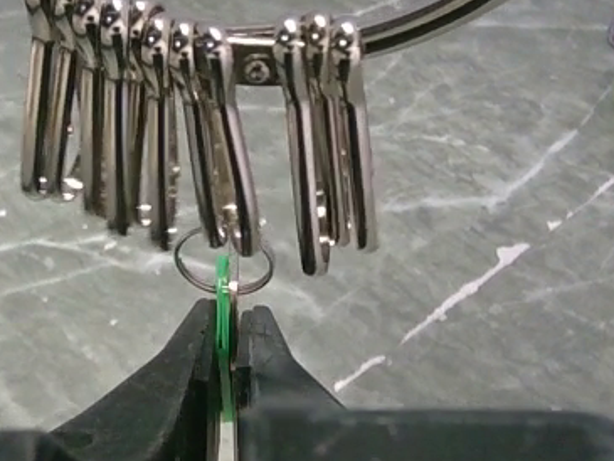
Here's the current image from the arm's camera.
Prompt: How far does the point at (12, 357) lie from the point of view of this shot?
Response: It's 299 millimeters away.

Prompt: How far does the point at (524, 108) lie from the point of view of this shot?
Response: It's 450 millimeters away.

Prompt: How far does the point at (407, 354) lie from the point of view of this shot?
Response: It's 319 millimeters away.

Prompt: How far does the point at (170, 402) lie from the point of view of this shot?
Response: It's 89 millimeters away.

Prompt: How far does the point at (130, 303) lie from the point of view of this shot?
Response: It's 324 millimeters away.

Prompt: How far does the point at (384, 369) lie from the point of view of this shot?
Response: It's 312 millimeters away.

